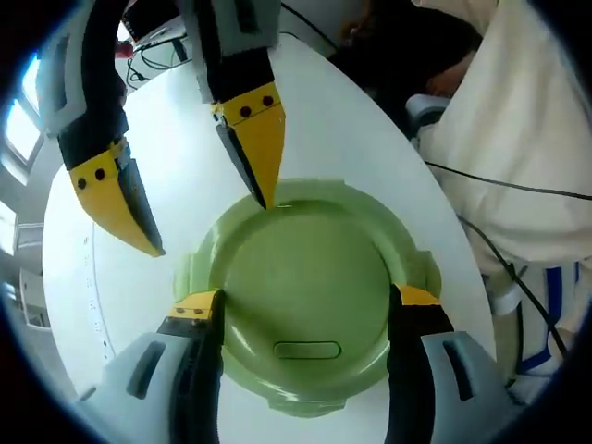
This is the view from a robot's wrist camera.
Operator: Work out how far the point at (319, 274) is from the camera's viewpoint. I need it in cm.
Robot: Approximately 12.2 centimetres
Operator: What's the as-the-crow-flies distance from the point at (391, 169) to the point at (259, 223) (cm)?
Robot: Approximately 18.5 centimetres
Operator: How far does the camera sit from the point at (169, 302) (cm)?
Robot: Approximately 17.5 centimetres
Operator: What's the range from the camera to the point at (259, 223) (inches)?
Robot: Approximately 5.2 inches
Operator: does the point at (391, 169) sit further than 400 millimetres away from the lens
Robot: No
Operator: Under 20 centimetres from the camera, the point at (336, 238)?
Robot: Yes
